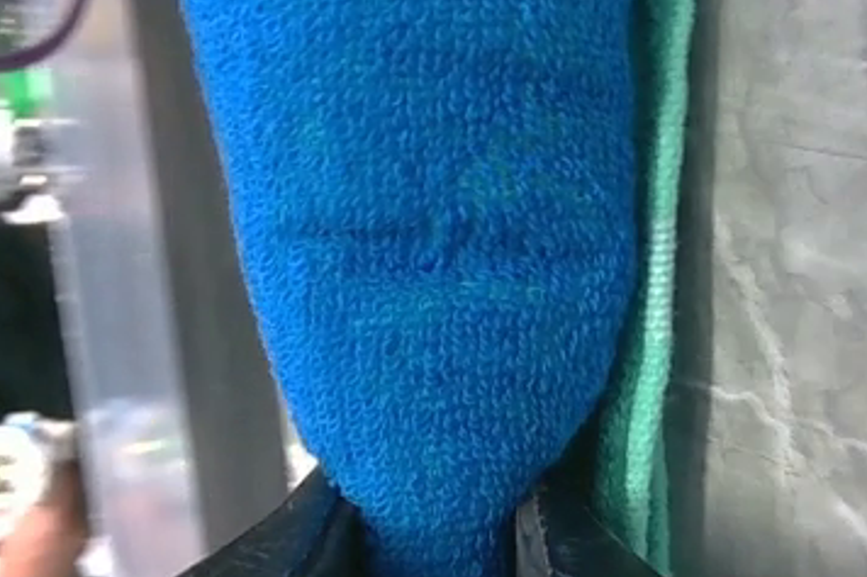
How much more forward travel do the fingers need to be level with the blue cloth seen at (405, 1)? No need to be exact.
8 millimeters from the fingertips.
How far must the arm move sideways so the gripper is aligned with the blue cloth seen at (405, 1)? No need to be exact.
For the blue cloth seen at (405, 1): 3 millimeters to the left.
